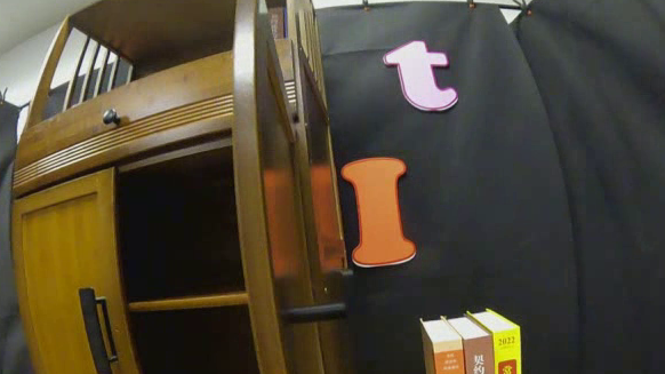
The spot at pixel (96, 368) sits 15.0 inches from the camera.
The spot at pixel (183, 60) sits 38.6 inches from the camera.
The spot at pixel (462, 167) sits 37.4 inches from the camera.
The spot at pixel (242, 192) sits 5.7 inches from the camera.
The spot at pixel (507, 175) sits 36.4 inches from the camera.
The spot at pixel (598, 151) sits 31.0 inches from the camera.
